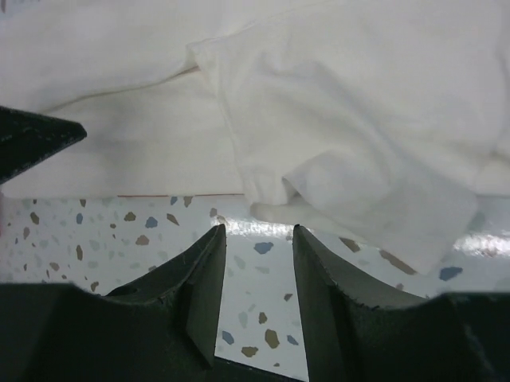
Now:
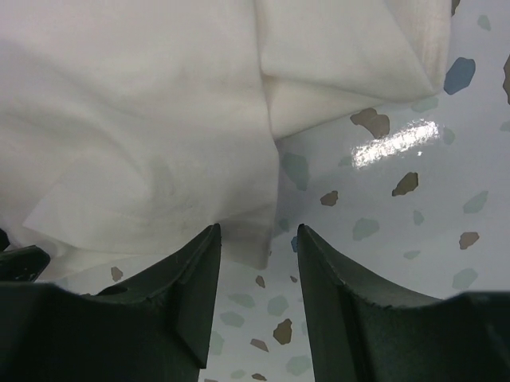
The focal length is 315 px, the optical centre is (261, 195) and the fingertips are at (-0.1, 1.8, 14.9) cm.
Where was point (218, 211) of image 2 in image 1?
[416, 224]
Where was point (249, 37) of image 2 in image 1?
[498, 124]
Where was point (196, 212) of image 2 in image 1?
[402, 218]
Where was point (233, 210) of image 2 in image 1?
[427, 227]
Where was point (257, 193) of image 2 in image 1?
[449, 223]
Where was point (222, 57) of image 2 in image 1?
[470, 129]
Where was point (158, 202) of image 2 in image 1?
[386, 202]
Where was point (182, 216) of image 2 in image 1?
[392, 217]
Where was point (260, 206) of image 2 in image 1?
[445, 232]
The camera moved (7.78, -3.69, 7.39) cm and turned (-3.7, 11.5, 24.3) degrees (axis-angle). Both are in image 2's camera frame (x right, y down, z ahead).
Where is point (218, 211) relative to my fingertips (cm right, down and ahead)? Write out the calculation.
In image 1: (416, 224)
Lens distortion: small
With the camera's turn undone = (416, 224) rotated by (3.7, -11.5, -24.3) degrees = (340, 154)
Disparity in x = 340 − 218 = 122 px
Pixels from centre = 340 − 261 = 79 px
Depth = (focal length × move right − pixels from centre × move ahead) ÷ disparity = (315 × 7.78 − 79 × 7.39) ÷ 122 = (2450.7 − 583.81) ÷ 122 = 1866.89 ÷ 122 = 15.3 cm
Right of the camera = (x − centre x) × depth ÷ focal length = (218 − 261) × 15.3 ÷ 315 = -2.1 cm
Down from the camera = (y − centre y) × depth ÷ focal length = (211 − 195) × 15.3 ÷ 315 = 0.8 cm
From the fingertips = (right, down, depth) − fingertips = (-2.1, 0.8, 15.3) − (-0.1, 1.8, 14.9) = (-2.0, -1.0, 0.4) cm
Between the fingers? maybe
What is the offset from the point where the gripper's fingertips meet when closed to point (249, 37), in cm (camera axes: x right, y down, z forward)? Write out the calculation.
In image 1: (498, 124)
Lens distortion: small
With the camera's turn undone = (498, 124) rotated by (3.7, -11.5, -24.3) degrees = (369, 40)
Disparity in x = 369 − 249 = 120 px
Pixels from centre = 369 − 261 = 108 px
Depth = (focal length × move right − pixels from centre × move ahead) ÷ disparity = (315 × 7.78 − 108 × 7.39) ÷ 120 = (2450.7 − 798.12) ÷ 120 = 1652.58 ÷ 120 = 13.8 cm
Right of the camera = (x − centre x) × depth ÷ focal length = (249 − 261) × 13.8 ÷ 315 = -0.5 cm
Down from the camera = (y − centre y) × depth ÷ focal length = (37 − 195) × 13.8 ÷ 315 = -6.9 cm
From the fingertips = (right, down, depth) − fingertips = (-0.5, -6.9, 13.8) − (-0.1, 1.8, 14.9) = (-0.4, -8.7, -1.1) cm
Between the fingers? no
